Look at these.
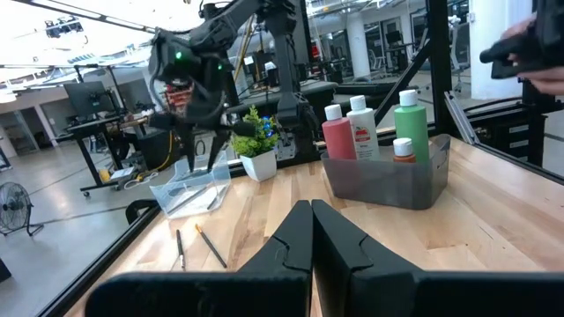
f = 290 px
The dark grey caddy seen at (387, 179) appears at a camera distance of 17.7 in.
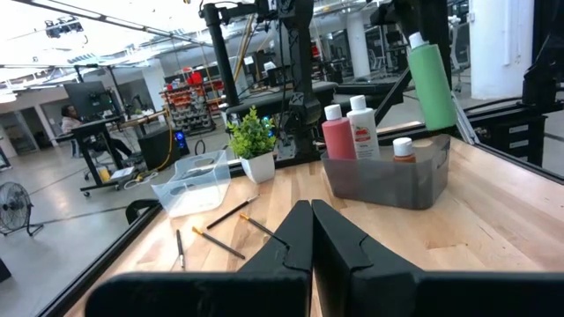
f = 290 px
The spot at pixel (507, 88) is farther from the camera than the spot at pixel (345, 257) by 125.4 in.
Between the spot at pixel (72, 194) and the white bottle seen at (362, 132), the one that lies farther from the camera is the spot at pixel (72, 194).
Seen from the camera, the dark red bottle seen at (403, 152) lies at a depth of 17.4 in.
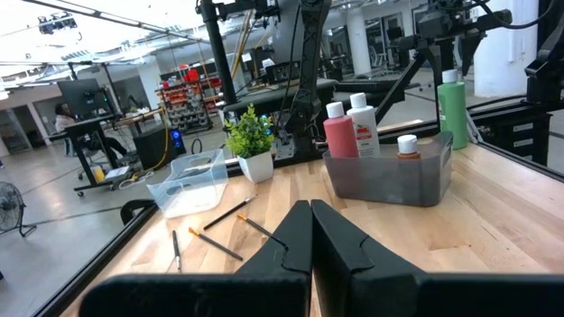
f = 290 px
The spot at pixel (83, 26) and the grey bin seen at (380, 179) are 212.1 in apart.
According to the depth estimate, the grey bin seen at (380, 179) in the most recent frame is 18.1 in from the camera.
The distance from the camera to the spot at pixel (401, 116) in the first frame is 18.3 in.
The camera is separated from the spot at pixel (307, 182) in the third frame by 25.1 in.
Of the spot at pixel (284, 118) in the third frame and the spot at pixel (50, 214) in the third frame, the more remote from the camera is the spot at pixel (50, 214) in the third frame.
